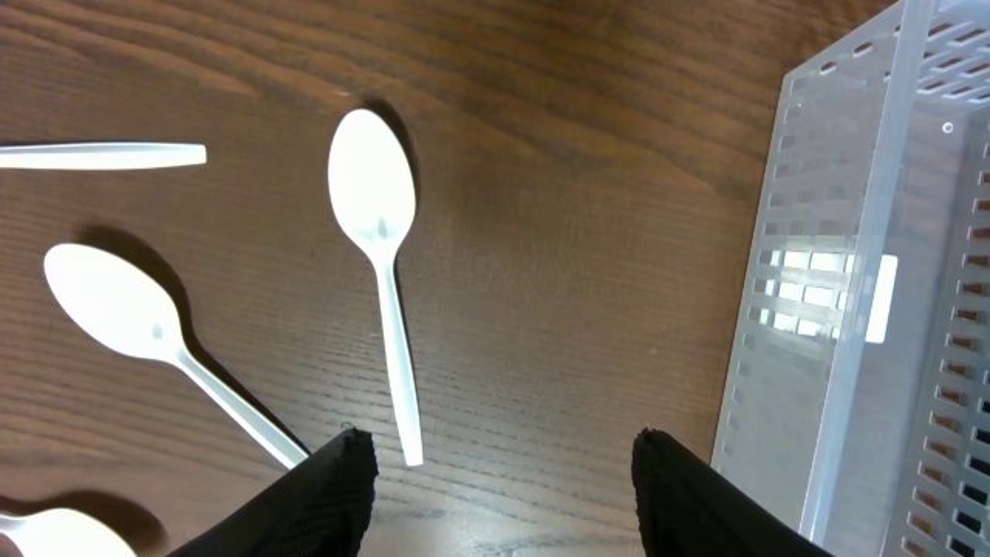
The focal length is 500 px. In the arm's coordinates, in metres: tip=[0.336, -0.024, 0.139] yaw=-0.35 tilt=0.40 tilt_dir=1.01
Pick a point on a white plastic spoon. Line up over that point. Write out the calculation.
White plastic spoon: pixel (59, 533)
Where the gripper would land: (470, 329)
Error right in the picture ≈ -0.193 m
Error up in the picture ≈ -0.098 m
Picture right, in the arm's axes = (cos(yaw), sin(yaw)) = (cos(-0.35), sin(-0.35)) = (0.939, -0.343)
Picture up, in the arm's axes = (-sin(yaw), cos(yaw)) = (0.343, 0.939)
Move = error right · picture right + error up · picture up = -0.193 · (0.939, -0.343) + (-0.098) · (0.343, 0.939) = (-0.215, -0.026) m
Target = tip + move = (0.336, -0.024) + (-0.215, -0.026) = (0.121, -0.050) m
Distance to move = √((-0.215)² + (-0.026)²) = 0.217 m
Already lined up (within 0.02 m)? 0.217 ≥ 0.02, so no
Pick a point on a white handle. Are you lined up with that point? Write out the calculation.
White handle: pixel (126, 155)
Where the gripper would land: (470, 329)
Error right in the picture ≈ -0.157 m
Error up in the picture ≈ 0.079 m
Picture right, in the arm's axes = (cos(yaw), sin(yaw)) = (cos(-0.35), sin(-0.35)) = (0.939, -0.343)
Picture up, in the arm's axes = (-sin(yaw), cos(yaw)) = (0.343, 0.939)
Move = error right · picture right + error up · picture up = -0.157 · (0.939, -0.343) + 0.079 · (0.343, 0.939) = (-0.120, 0.128) m
Target = tip + move = (0.336, -0.024) + (-0.120, 0.128) = (0.216, 0.104) m
Distance to move = √((-0.120)² + 0.128²) = 0.175 m
Lined up (within 0.02 m)? 0.175 ≥ 0.02, so no
